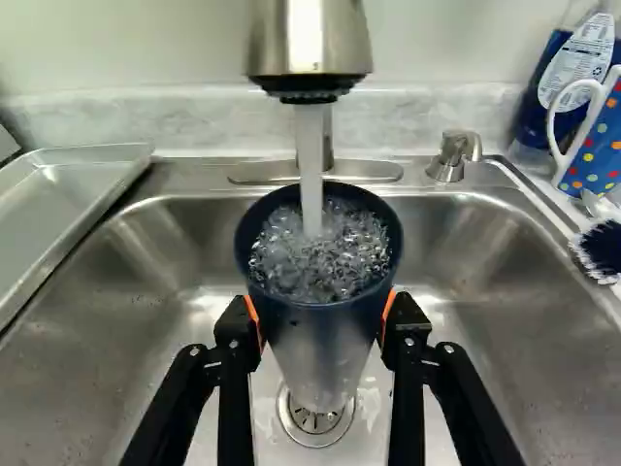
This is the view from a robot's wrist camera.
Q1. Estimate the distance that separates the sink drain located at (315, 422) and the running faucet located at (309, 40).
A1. 40.2 centimetres

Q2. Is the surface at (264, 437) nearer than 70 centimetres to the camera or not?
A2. yep

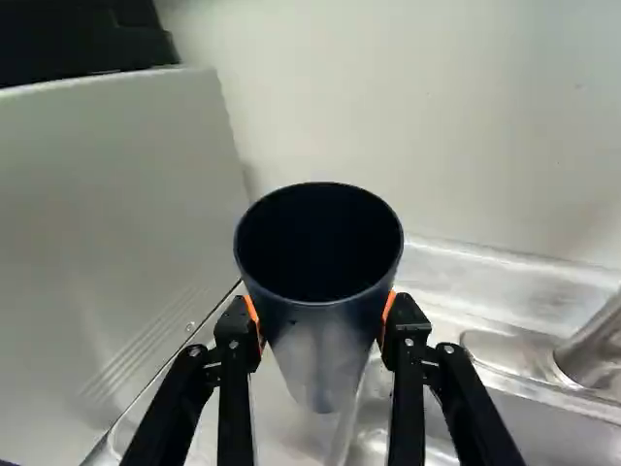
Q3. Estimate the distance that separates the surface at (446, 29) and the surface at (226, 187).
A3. 31.1 centimetres

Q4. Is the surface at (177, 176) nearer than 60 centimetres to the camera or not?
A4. yep

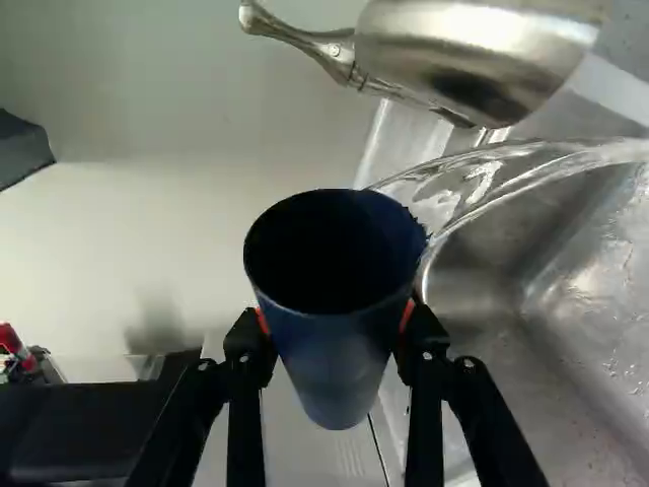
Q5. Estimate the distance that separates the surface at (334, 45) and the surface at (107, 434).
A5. 60.0 centimetres

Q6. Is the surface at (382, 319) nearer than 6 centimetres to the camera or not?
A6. nope

